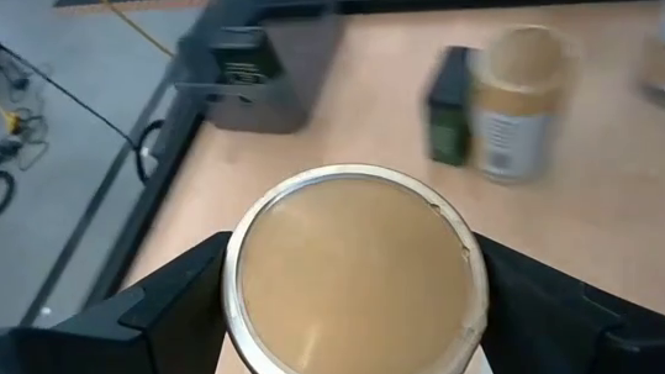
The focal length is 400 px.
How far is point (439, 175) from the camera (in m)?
0.349
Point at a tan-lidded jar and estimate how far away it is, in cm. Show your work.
Position in the image: (354, 275)
Edge pixels: (223, 284), (486, 284)
Size in the image = 486 − 223 = 263 px
Physical size ≈ 5.6 cm
Depth = focal length × physical size / size in the image = 400 × 5.6 / 263 = 8.5 cm
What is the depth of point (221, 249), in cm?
9.4
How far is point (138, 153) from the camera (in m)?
1.307
